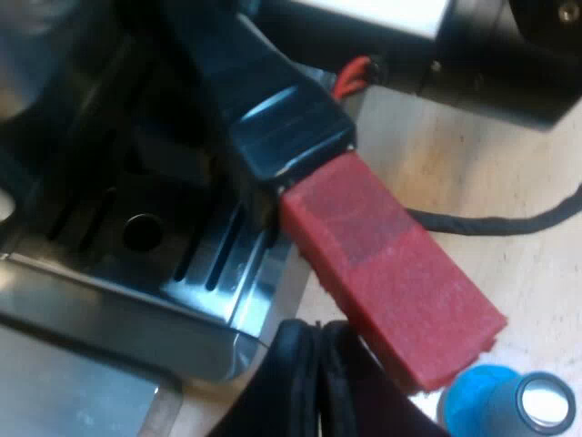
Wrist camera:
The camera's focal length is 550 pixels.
Distance of the point at (23,350) from the lens?
Answer: 24.1 centimetres
Tell me the distance from the viewpoint to the point at (258,381).
Answer: 8.9 centimetres
For the log: distance between the point at (451,367) and the point at (453,319)?
Answer: 0.9 centimetres
Depth-wise, which is further back, the point at (482,188) or the point at (13,177)?
Answer: the point at (482,188)
